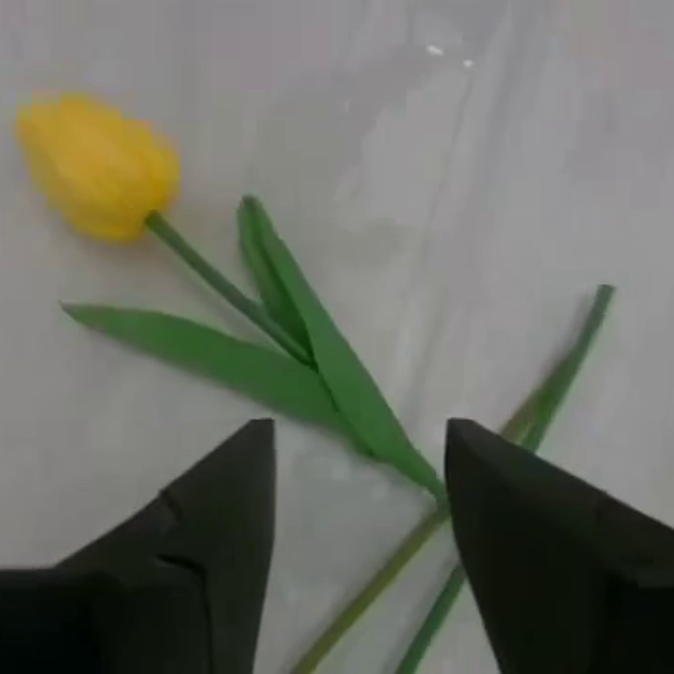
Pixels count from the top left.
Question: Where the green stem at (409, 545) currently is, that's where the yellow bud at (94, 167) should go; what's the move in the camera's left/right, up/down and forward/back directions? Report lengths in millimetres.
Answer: Right by 90 millimeters / down by 111 millimeters / forward by 17 millimeters.

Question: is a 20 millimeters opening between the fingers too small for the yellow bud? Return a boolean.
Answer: True

